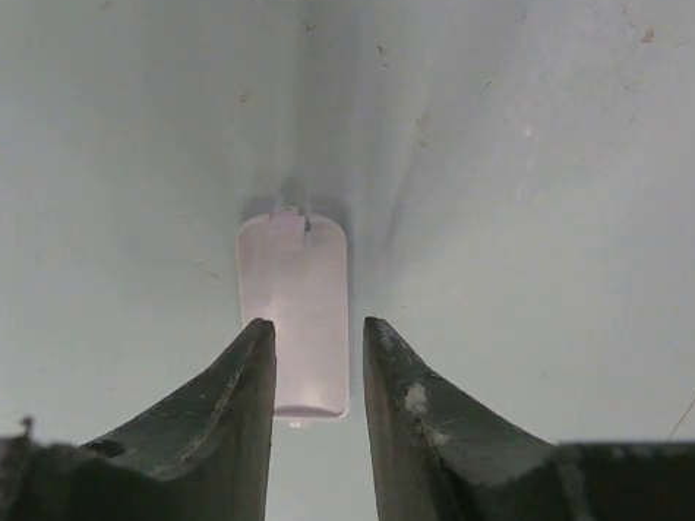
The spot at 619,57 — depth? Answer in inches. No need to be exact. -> 5 in.
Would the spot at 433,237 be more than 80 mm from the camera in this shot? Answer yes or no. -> Yes.
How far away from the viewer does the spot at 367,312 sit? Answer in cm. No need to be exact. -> 16 cm.
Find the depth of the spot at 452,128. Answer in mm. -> 144 mm.
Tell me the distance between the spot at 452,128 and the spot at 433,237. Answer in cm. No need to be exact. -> 3 cm.
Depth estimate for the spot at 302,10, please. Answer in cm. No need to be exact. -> 13 cm.
